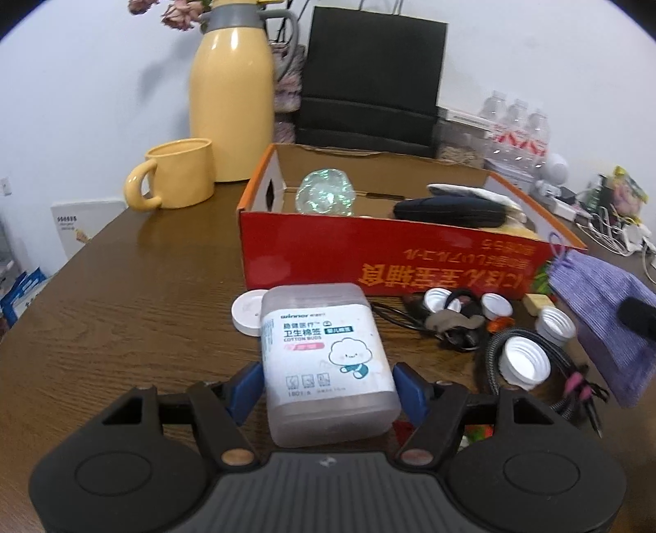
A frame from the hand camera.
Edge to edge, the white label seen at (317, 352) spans 5.7 centimetres.
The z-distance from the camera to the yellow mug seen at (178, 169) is 32.1 centimetres.
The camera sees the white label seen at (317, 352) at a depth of 14.1 centimetres.
